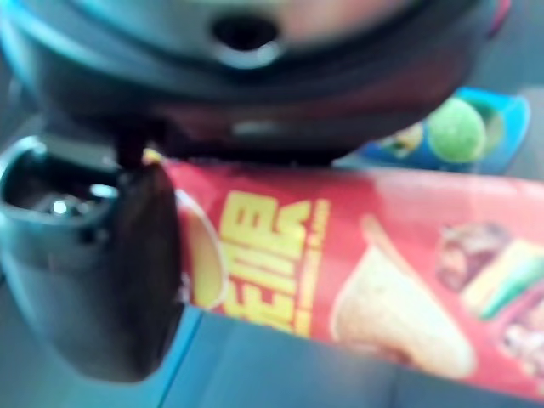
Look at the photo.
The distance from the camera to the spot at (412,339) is 7.4 cm.
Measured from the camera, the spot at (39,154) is 6.1 cm away.
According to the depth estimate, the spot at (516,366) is 6.8 cm from the camera.
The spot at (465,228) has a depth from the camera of 6.9 cm.
